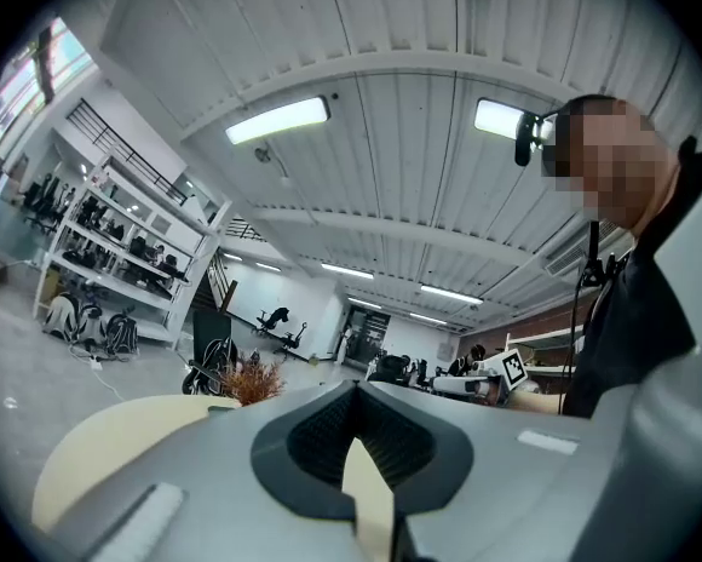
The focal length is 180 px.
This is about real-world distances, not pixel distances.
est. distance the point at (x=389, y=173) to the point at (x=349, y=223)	1.05 meters.
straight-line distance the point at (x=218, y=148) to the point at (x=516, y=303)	6.34 meters.
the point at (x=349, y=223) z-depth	2.75 meters.
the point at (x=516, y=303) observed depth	3.27 meters.
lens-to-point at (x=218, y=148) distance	2.05 meters.
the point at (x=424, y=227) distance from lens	2.41 meters.
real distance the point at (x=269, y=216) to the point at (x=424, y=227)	2.76 meters.
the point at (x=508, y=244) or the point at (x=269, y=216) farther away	The point at (x=269, y=216).
